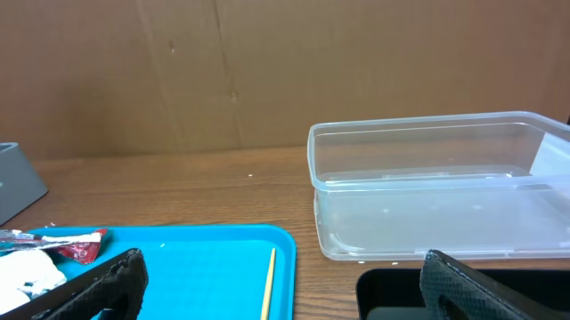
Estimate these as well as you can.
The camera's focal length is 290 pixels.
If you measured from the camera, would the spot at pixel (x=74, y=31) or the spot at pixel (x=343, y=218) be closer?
the spot at pixel (x=343, y=218)
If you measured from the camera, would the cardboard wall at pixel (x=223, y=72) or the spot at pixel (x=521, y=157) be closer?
the spot at pixel (x=521, y=157)
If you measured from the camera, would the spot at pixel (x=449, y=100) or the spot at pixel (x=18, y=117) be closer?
the spot at pixel (x=449, y=100)
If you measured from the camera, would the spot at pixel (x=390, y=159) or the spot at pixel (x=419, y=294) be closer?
the spot at pixel (x=419, y=294)
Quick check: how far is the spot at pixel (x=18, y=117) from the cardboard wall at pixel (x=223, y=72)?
It's about 0.510m.
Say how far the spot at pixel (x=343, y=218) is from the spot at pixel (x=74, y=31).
It's about 0.618m.
